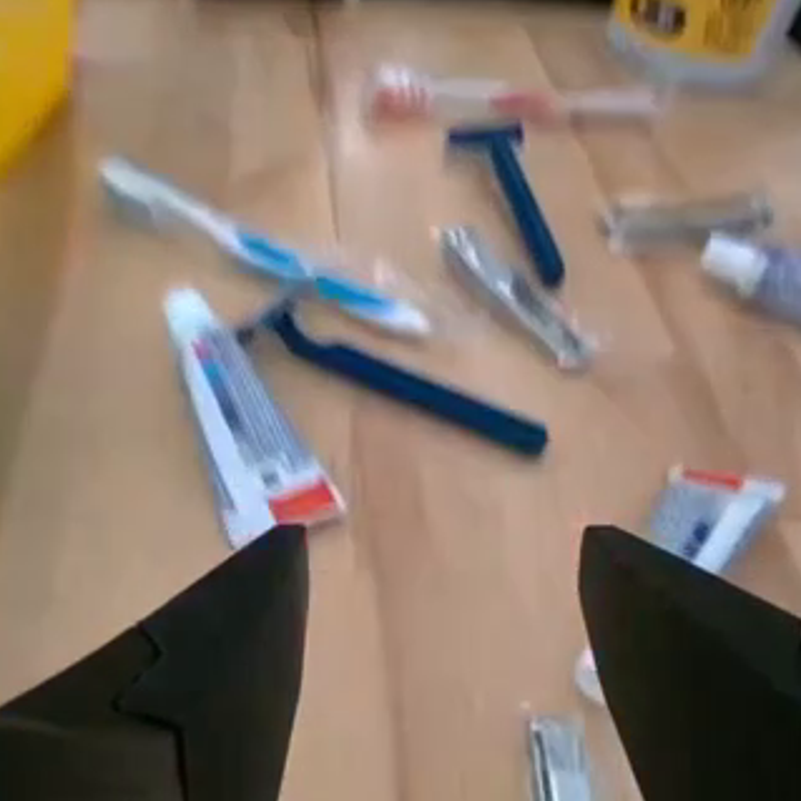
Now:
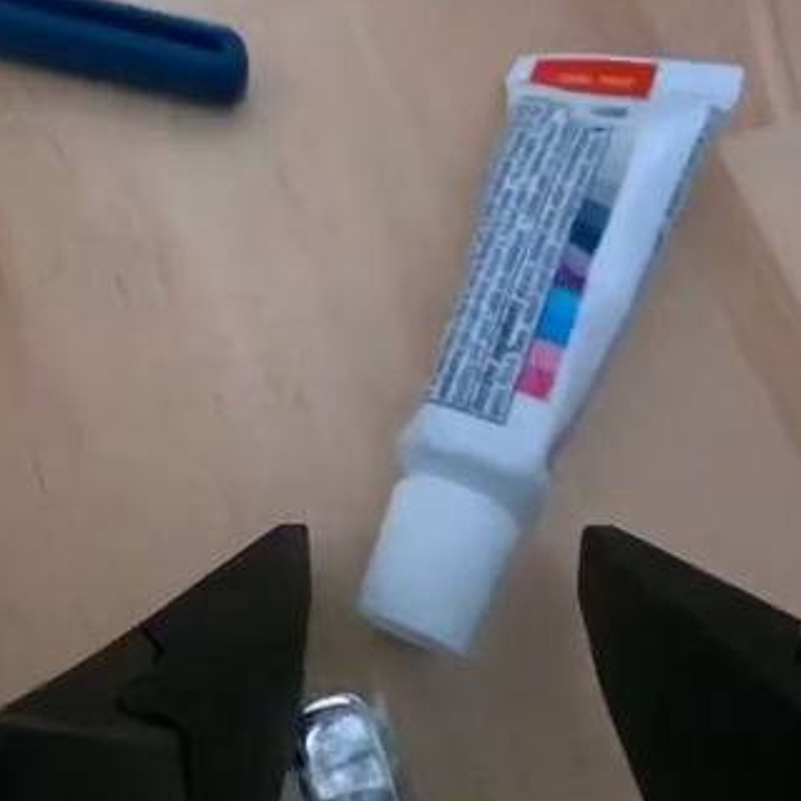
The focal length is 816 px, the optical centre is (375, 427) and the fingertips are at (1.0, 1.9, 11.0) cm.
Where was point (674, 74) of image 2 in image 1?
[752, 484]
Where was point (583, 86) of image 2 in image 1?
[705, 482]
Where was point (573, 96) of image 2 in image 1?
[700, 485]
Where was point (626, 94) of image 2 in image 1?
[727, 488]
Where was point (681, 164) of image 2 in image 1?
[751, 520]
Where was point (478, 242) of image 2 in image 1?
[649, 530]
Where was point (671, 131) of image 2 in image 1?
[745, 505]
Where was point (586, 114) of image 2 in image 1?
[705, 492]
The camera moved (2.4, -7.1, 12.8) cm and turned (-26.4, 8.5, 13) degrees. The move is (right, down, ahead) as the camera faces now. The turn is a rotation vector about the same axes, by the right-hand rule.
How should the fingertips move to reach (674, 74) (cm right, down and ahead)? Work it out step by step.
Match in image 1: (752, 484)
Lens distortion: small
Corrected for the turn = (752, 484) rotated by (26.4, -8.5, -13) degrees = (601, 21)
Parallax in x = 601 - 674 = -73 px
Pixels from centre = 601 - 375 = 226 px
Depth = (focal length * move right - pixels from centre * move ahead) / parallax = (816 * 2.4 - 226 * 12.8) / (-73) = (1958.4 - 2892.8) / (-73) = -934.4 / (-73) = 12.8 cm
Right of the camera = (x - centre x) * depth / focal length = (674 - 375) * 12.8 / 816 = 4.7 cm
Down from the camera = (y - centre y) * depth / focal length = (74 - 427) * 12.8 / 816 = -5.5 cm
Offset = (right, down, depth) - fingertips = (4.7, -5.5, 12.8) - (1.0, 1.9, 11.0) = (3.7, -7.4, 1.8) cm
Between the fingers? no
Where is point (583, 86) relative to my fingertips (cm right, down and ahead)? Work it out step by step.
Match in image 1: (705, 482)
Lens distortion: too large to triangulate
Depth ~ 12.7 cm
Right of the camera = (x - centre x) * depth / focal length = (583 - 375) * 12.7 / 816 = 3.2 cm
Down from the camera = (y - centre y) * depth / focal length = (86 - 427) * 12.7 / 816 = -5.3 cm
Offset = (right, down, depth) - fingertips = (3.2, -5.3, 12.7) - (1.0, 1.9, 11.0) = (2.2, -7.2, 1.7) cm
Between the fingers? no
